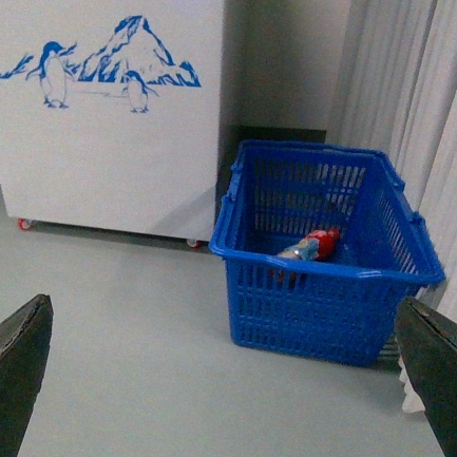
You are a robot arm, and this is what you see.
Confirm or deny: the blue basket at (329, 309) is wider than 500 mm. Return a boolean. Answer: False
how far away is the blue basket at (329, 309) from the camera in this shot
A rough figure will do. Answer: Approximately 668 mm
